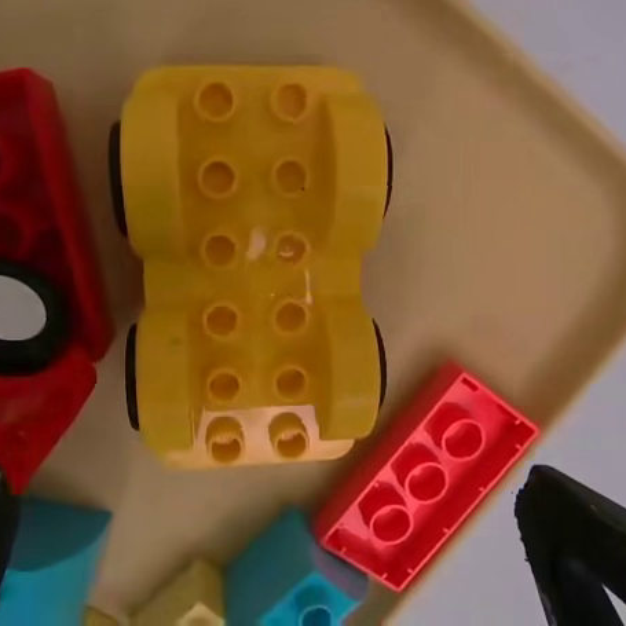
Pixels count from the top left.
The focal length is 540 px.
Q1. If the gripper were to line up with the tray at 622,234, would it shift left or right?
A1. right

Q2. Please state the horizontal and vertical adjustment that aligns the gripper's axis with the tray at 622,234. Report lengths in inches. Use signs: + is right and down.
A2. (4.1, -0.9)

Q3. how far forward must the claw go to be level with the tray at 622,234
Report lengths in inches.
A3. 3.1

